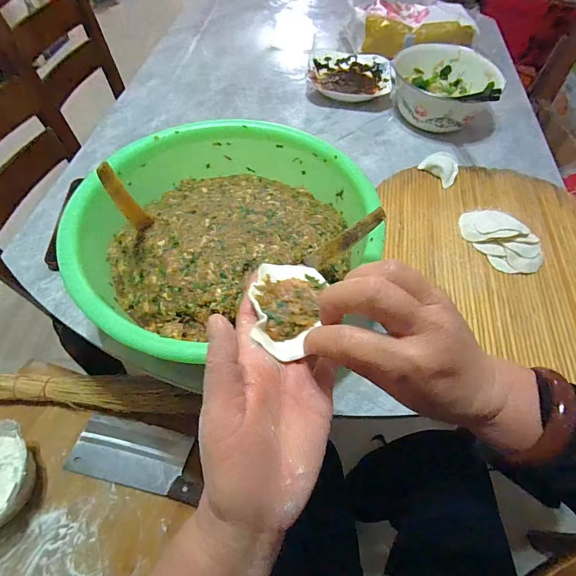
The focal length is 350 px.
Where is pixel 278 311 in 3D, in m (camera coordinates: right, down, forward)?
(-0.006, 0.017, 0.241)

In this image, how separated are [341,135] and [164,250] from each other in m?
0.445

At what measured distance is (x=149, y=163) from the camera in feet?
1.520

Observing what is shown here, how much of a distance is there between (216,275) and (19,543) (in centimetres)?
52.0

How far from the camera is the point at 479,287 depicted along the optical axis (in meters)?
0.460

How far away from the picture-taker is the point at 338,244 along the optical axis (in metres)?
0.351

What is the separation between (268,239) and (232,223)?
0.163 feet

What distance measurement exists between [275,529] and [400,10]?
1038 mm

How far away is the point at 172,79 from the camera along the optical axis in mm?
765

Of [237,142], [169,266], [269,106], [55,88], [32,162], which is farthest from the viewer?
[55,88]

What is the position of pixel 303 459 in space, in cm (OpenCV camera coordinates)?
(1.0, 10.4, 20.7)

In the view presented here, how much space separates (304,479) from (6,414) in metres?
0.643

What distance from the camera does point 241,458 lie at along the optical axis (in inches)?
7.05

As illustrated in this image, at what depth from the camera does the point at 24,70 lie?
31.57 inches

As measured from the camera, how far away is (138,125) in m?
0.671

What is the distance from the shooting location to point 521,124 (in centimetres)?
69.9

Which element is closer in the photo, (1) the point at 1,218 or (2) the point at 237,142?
(2) the point at 237,142

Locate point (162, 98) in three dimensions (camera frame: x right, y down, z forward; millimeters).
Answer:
(-246, -371, 723)

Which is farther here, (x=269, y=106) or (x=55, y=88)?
(x=55, y=88)

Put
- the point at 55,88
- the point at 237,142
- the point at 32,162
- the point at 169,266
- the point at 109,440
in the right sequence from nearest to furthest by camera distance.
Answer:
the point at 169,266, the point at 237,142, the point at 109,440, the point at 32,162, the point at 55,88

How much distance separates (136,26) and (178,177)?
8.001ft

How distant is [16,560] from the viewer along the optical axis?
1.659ft

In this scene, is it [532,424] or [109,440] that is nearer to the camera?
[532,424]
